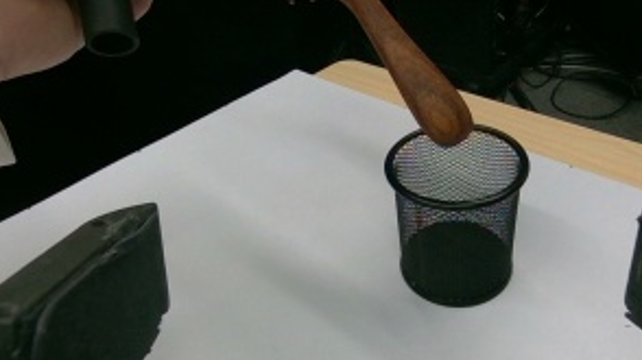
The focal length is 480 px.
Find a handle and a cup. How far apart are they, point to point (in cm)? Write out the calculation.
Handle: pixel (435, 103), depth ≈ 25.1 cm
Cup: pixel (457, 184), depth ≈ 34.9 cm
Gap in the image plane ≈ 5.3 cm
Depth gap = 34.9 - 25.1 = 9.8 cm
Distance = √(gap in the image plane² + depth gap²) = √(5.3² + 9.8²) = 11.1 cm
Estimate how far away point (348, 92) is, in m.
0.600
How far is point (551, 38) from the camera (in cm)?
190.9
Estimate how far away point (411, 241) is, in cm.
31.6
